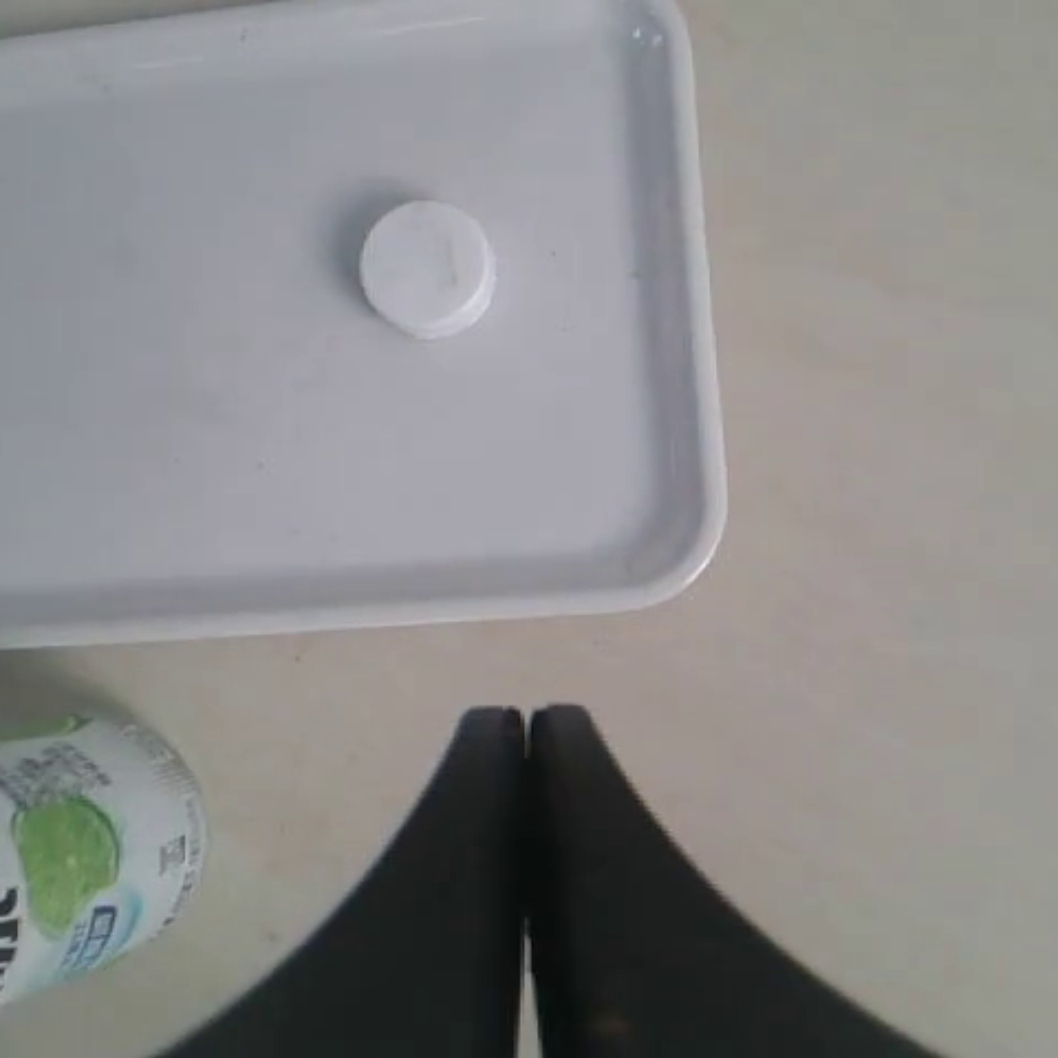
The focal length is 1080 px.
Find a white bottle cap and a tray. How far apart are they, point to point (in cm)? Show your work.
White bottle cap: at (424, 267), depth ≈ 32.5 cm
Tray: at (146, 441), depth ≈ 34.4 cm
Offset across the image ≈ 10.3 cm
Depth offset = 34.4 − 32.5 = 1.9 cm
Total distance = √(offset across the image² + depth offset²) = √(10.3² + 1.9²) = 10.5 cm
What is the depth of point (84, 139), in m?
0.358
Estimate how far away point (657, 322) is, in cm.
32.4
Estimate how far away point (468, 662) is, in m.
0.323
